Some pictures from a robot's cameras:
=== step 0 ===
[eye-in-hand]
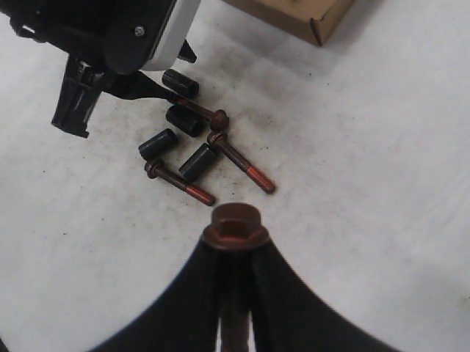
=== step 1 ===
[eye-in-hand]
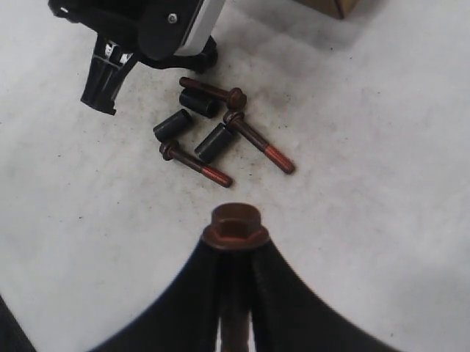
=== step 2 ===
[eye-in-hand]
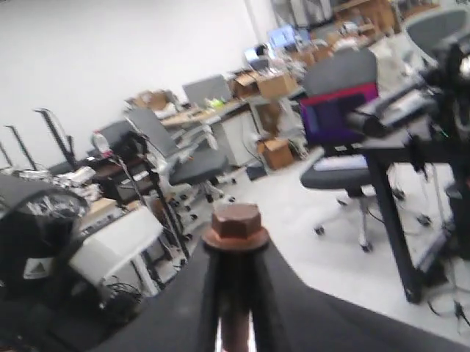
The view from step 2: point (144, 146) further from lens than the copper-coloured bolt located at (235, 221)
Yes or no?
Yes
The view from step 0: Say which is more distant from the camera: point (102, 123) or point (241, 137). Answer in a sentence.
Comparing point (241, 137) and point (102, 123), the more distant object is point (102, 123).
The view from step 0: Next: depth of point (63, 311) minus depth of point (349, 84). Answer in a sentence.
The depth of point (63, 311) exceeds that of point (349, 84) by 5.0 cm.
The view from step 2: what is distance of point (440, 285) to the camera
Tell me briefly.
In camera coordinates, point (440, 285) has a depth of 160.6 cm.
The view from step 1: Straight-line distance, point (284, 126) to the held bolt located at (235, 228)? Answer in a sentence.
The estimated distance from the held bolt located at (235, 228) to point (284, 126) is 20.0 cm.
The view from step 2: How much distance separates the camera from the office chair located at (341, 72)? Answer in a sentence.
The office chair located at (341, 72) is at a depth of 212.9 cm.
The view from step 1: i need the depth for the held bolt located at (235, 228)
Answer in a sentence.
The distance from the camera to the held bolt located at (235, 228) is 10.4 cm.
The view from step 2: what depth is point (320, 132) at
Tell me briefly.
The range from the camera to point (320, 132) is 224.4 cm.
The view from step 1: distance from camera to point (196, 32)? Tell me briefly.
The photo places point (196, 32) at a depth of 19.4 cm.
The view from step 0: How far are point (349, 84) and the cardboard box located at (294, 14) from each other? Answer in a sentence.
The segment joining point (349, 84) and the cardboard box located at (294, 14) has a length of 7.0 cm.
